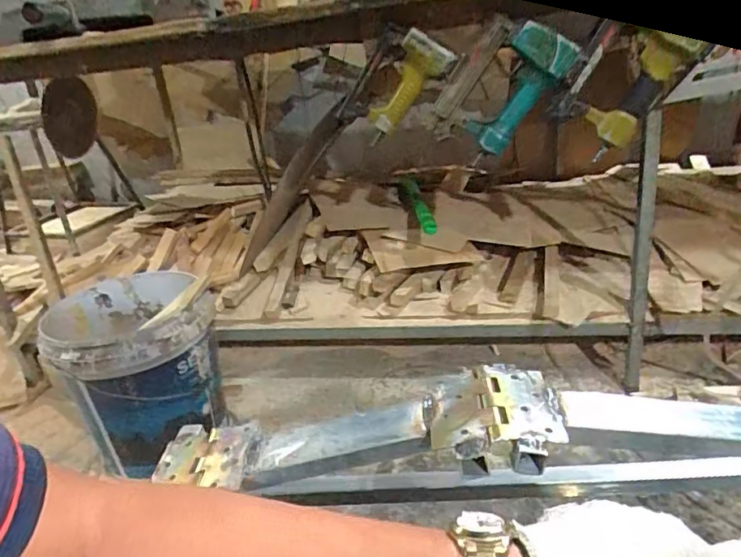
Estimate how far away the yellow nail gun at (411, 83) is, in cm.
89.8
